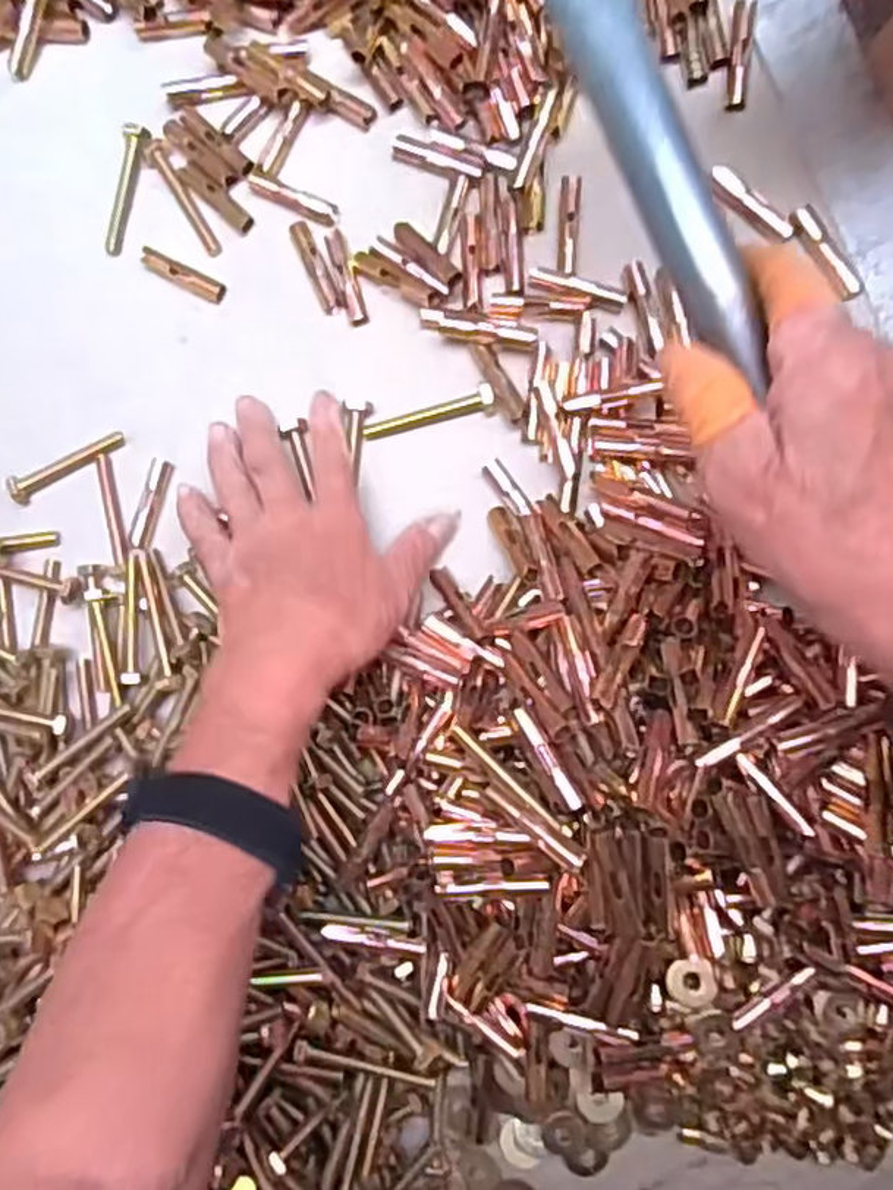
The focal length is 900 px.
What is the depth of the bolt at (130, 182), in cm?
47.5
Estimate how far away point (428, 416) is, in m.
0.440
